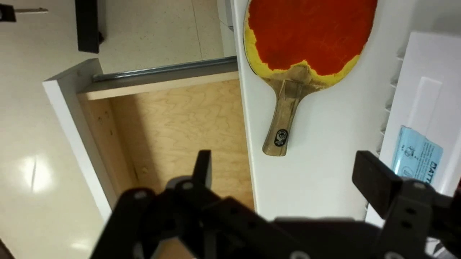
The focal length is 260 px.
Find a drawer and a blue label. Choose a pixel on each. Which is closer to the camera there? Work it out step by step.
Drawer: pixel (187, 118), depth ~ 51.4 cm
Blue label: pixel (415, 152), depth ~ 28.0 cm
Compare the depths: 28.0 < 51.4
Closer: blue label
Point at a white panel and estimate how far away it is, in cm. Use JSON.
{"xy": [428, 94], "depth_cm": 26.1}
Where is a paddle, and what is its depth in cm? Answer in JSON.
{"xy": [299, 68], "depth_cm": 30.9}
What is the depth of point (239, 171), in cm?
58.8
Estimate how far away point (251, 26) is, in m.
0.286
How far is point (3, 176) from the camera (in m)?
1.231
